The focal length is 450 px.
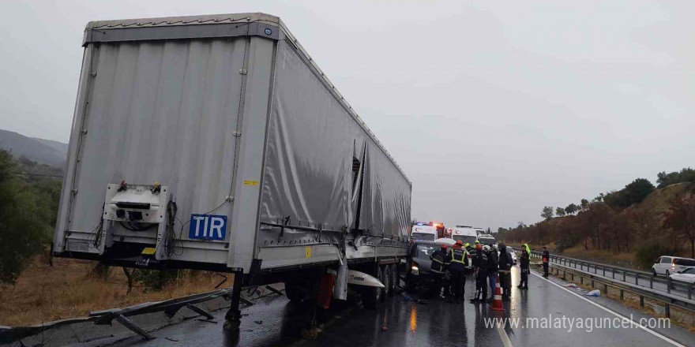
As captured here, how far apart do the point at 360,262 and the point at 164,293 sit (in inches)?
184

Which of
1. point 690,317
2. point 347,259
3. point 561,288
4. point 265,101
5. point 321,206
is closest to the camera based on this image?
point 265,101

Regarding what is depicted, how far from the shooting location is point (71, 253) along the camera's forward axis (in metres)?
5.25

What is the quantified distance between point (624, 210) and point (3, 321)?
89.8 metres

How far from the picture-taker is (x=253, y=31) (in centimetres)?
505

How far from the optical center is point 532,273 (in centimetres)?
2666

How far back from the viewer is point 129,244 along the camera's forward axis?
16.8ft

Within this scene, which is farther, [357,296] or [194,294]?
[357,296]

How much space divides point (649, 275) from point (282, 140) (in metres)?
17.1

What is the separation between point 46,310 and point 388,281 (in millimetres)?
7883

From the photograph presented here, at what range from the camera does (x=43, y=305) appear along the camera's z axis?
36.4 feet

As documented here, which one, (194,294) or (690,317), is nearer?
(194,294)

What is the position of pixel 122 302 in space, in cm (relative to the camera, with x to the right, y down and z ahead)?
(-448, 256, 897)

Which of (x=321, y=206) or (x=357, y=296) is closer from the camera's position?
(x=321, y=206)

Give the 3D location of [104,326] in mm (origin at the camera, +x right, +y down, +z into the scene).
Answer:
(-3401, 2151, 6328)

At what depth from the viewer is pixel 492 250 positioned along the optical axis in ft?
44.1

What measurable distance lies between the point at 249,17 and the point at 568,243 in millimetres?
85247

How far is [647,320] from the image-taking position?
35.4 feet

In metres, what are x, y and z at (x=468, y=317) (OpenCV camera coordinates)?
(2.79, 3.32, 10.41)

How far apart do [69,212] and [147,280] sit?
28.8 ft

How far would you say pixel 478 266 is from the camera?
1312cm

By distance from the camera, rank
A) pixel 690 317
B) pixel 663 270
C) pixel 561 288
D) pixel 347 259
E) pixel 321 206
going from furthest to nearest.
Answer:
pixel 663 270 > pixel 561 288 > pixel 690 317 > pixel 347 259 > pixel 321 206

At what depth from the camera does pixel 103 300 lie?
1029 cm
